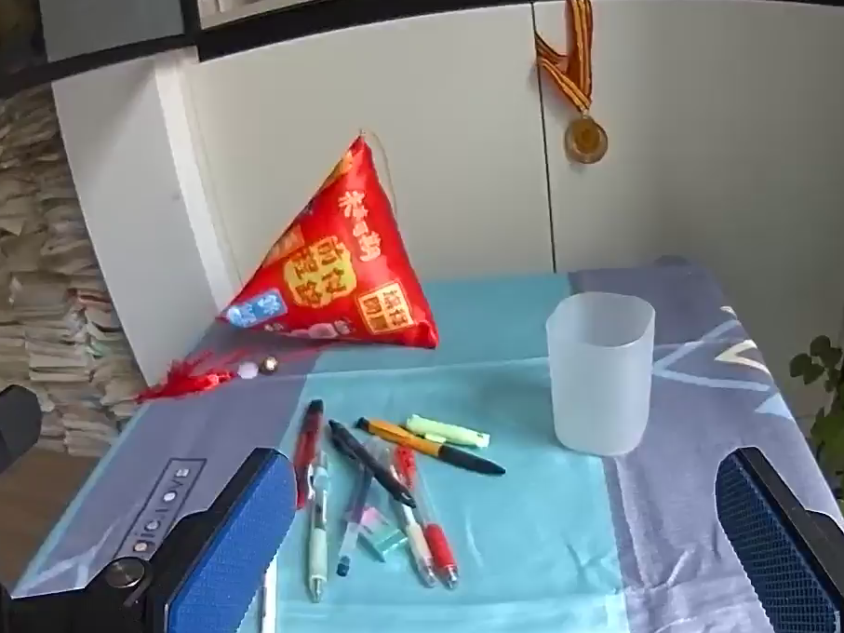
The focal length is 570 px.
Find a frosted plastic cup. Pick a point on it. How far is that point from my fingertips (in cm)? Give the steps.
Where the fingertips would meet: at (512, 451), depth ≈ 12.9 cm
Frosted plastic cup: at (587, 327), depth ≈ 40.4 cm
Forward = object depth - fingertip depth = 40.4 - 12.9 = 27.5 cm
Right of the fingertips ≈ 5.6 cm
Down from the fingertips ≈ -1.3 cm
Distance = sqrt(forward^2 + right^2 + down^2) = sqrt(27.5^2 + 5.6^2 + (-1.3)^2) = 28.1 cm
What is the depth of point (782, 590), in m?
0.080
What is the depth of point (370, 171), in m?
0.529
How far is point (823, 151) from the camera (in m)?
0.765
